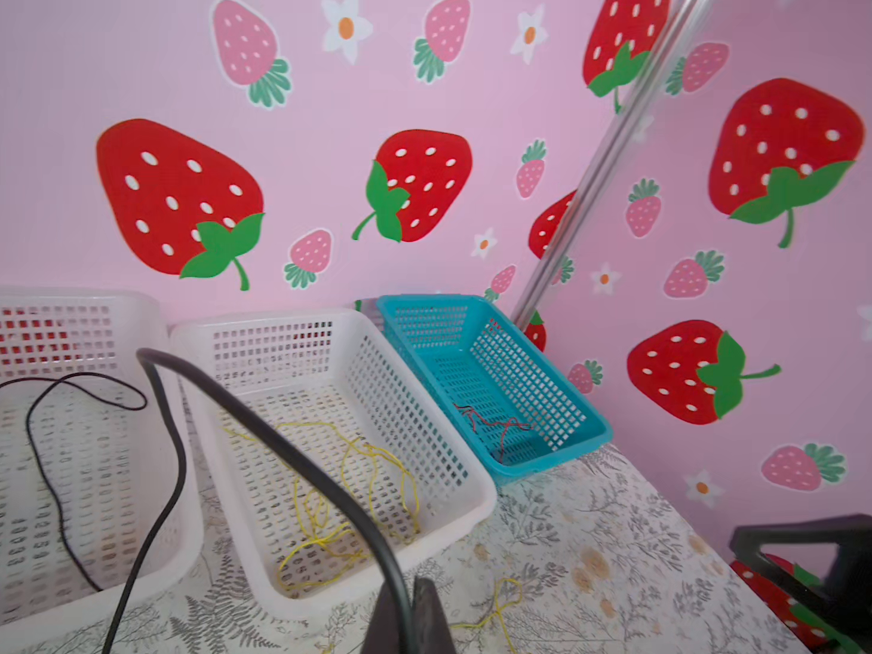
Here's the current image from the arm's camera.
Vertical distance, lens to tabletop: 43.0 cm
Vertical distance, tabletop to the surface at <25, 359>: 3.9 cm
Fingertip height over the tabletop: 33.6 cm
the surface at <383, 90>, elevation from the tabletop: 36.0 cm
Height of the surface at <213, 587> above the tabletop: 0.0 cm
